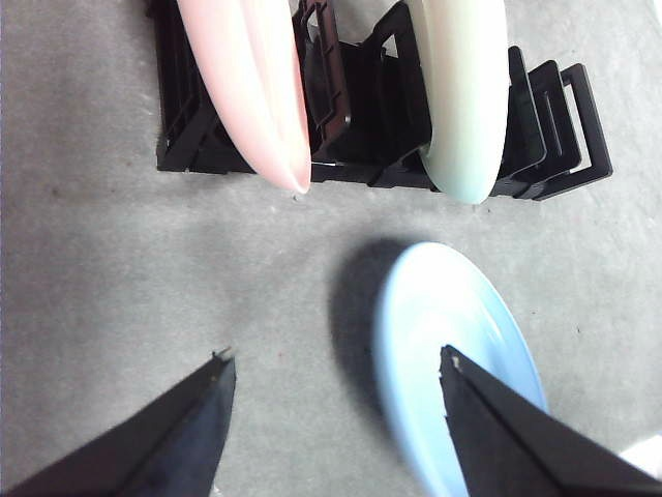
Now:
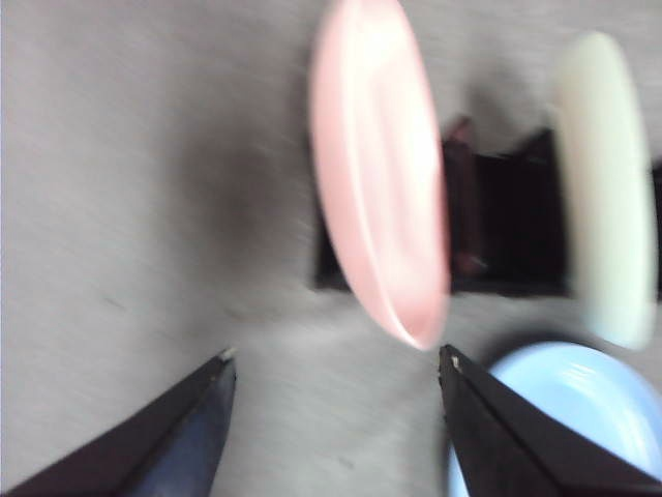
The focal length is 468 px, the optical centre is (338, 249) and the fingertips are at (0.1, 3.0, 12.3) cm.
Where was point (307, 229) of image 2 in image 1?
[149, 100]
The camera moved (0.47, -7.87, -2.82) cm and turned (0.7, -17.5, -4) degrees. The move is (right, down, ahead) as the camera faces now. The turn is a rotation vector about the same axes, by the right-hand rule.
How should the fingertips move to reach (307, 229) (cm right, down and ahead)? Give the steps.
In image 1: (149, 100)
Lens distortion: small
With the camera's turn undone = (149, 100) rotated by (-0.7, 17.5, 4) degrees = (311, 109)
Shift in y = 109 − 229 = -120 px
Pixels from centre = 109 − 249 = -140 px
Depth = (focal length × move down − pixels from centre × move ahead) ÷ shift = (468 × (-7.87) − (-140) × (-2.82)) ÷ (-120) = (-3683.16 − 394.8) ÷ (-120) = -4077.96 ÷ (-120) = 34.0 cm
Right of the camera = (x − centre x) × depth ÷ focal length = (307 − 338) × 34.0 ÷ 468 = -2.3 cm
Down from the camera = (y − centre y) × depth ÷ focal length = (229 − 249) × 34.0 ÷ 468 = -1.5 cm
Offset = (right, down, depth) − fingertips = (-2.3, -1.5, 34.0) − (0.1, 3.0, 12.3) = (-2.4, -4.5, 21.7) cm
Between the fingers? no
